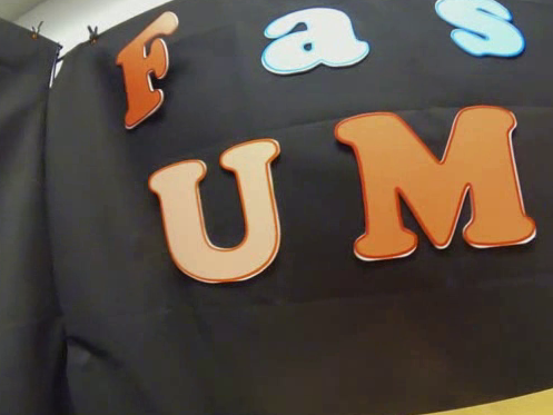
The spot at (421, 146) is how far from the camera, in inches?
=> About 24.5 in.
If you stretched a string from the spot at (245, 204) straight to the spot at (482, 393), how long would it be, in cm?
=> It's about 68.1 cm.
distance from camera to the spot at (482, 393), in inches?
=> Depth: 22.3 in.
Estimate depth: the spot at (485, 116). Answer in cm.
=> That's 59.4 cm.
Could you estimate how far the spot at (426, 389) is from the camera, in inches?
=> 23.5 in, roughly.
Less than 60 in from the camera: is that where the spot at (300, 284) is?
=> Yes
